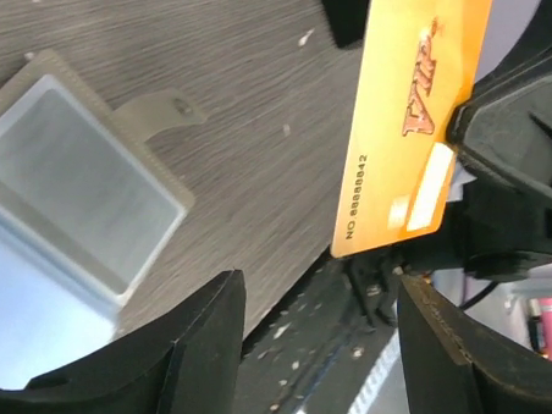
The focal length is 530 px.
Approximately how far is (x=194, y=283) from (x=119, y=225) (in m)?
0.067

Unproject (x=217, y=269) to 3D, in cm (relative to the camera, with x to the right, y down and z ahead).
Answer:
(-3.4, 3.8, 32.5)

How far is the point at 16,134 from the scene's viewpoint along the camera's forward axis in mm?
233

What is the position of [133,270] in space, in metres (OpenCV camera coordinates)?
(-0.069, 0.031, 0.265)

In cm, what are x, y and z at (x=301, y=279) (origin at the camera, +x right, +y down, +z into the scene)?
(1.9, 5.4, 39.2)

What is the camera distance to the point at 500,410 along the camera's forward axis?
0.195ft

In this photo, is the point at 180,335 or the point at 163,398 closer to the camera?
the point at 163,398

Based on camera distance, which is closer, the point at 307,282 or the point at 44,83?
the point at 44,83

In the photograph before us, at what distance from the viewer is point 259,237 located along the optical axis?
0.358 metres

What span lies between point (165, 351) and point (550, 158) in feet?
0.551

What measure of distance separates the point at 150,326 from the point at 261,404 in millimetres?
255

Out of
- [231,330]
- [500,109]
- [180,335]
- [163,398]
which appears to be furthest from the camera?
[500,109]

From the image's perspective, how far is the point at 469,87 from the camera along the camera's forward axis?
6.39 inches

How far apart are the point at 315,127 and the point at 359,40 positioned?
0.330 ft

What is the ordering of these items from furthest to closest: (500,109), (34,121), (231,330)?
1. (34,121)
2. (500,109)
3. (231,330)

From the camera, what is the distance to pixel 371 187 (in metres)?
0.147

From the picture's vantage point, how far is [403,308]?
13.0cm

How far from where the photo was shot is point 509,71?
182mm

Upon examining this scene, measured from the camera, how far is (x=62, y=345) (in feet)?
0.747

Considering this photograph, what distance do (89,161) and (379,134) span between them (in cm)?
16.1

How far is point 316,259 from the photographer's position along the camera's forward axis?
16.08 inches

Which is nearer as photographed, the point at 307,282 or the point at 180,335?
the point at 180,335

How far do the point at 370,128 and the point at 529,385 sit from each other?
0.086m
